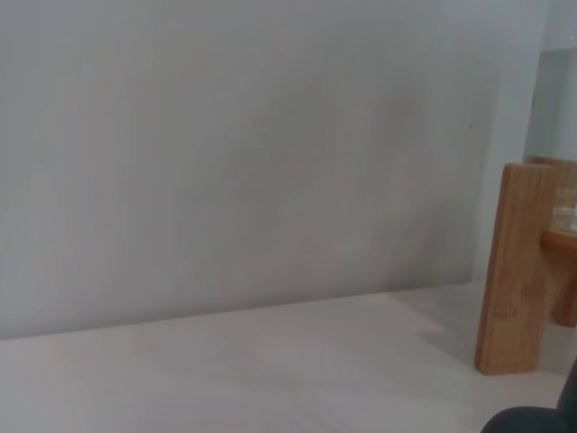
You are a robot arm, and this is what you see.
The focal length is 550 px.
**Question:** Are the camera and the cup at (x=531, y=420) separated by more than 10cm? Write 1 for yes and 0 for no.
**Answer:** 1

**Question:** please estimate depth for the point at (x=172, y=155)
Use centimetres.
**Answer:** Estimated at 41.2cm.

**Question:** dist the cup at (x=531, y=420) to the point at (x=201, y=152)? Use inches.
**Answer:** Straight line: 11.8in.

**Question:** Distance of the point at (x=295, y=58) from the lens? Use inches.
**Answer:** 17.4in.

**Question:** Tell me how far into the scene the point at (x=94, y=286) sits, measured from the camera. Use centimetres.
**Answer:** Somewhere near 40.8cm.

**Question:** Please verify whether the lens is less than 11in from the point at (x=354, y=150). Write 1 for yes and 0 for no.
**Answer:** 0

